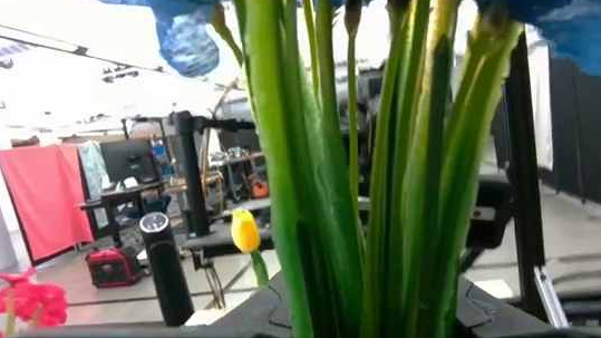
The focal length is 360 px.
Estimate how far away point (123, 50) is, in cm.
355.2
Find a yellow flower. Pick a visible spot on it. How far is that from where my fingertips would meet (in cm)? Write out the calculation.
Where the fingertips would meet: at (358, 253), depth ≈ 11.0 cm
Yellow flower: at (244, 227), depth ≈ 41.2 cm
Ahead = object depth - fingertip depth = 41.2 - 11.0 = 30.2 cm
Right of the fingertips ≈ -10.2 cm
Down from the fingertips ≈ 2.2 cm
Total distance = √(ahead² + right² + down²) = √(30.2² + (-10.2)² + 2.2²) = 32.0 cm
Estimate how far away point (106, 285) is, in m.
3.675
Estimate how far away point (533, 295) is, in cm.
63.6
